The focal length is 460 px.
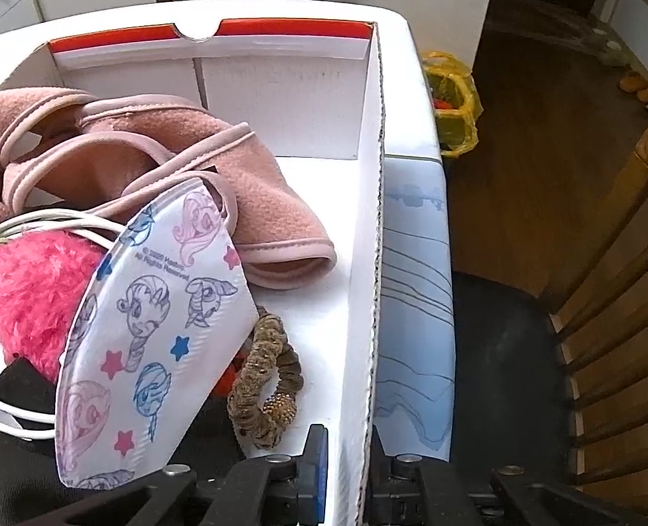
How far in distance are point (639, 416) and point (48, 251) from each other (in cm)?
56.2

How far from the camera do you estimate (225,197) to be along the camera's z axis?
0.185 meters

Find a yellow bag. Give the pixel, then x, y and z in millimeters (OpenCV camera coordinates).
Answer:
[454, 99], at (355, -469, 1212)

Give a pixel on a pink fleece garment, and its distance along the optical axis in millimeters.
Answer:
(109,161), 190 millimeters

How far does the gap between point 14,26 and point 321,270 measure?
4.282 ft

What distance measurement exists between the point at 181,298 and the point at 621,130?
2.011 metres

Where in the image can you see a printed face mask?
[147,346]

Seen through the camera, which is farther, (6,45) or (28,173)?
(6,45)

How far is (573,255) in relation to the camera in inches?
21.93

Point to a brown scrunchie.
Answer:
(264, 390)

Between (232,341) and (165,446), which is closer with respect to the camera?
(165,446)

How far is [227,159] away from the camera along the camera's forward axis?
0.195 metres

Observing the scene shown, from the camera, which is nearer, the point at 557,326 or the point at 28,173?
the point at 28,173

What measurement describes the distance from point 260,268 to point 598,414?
0.897m

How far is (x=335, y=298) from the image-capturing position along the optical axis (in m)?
0.247

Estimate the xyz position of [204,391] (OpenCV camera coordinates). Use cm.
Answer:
(-4.4, 4.6, 16.1)

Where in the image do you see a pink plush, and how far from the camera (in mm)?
(35, 297), 150 mm

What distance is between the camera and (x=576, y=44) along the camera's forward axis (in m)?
1.996

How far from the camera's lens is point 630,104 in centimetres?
173.9

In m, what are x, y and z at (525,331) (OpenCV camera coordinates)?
(0.279, 0.090, 0.596)

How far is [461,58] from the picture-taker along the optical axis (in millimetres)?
1214

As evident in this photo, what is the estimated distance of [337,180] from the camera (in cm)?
30.2
